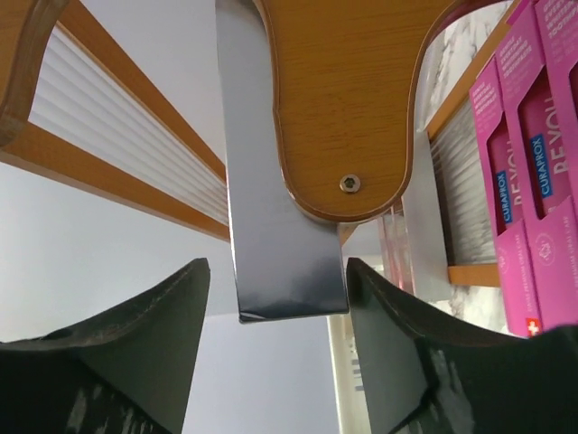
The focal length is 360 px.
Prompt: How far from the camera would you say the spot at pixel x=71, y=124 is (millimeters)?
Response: Estimated at 182 mm.

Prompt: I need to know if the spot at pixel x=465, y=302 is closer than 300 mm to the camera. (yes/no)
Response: no

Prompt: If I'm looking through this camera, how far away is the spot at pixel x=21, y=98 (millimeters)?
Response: Approximately 130 mm.

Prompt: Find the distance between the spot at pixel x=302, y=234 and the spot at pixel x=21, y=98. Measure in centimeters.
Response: About 11.6 cm.

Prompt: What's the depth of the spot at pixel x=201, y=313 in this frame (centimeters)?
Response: I'd estimate 12.5 cm.

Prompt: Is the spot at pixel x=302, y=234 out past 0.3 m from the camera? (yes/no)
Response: no

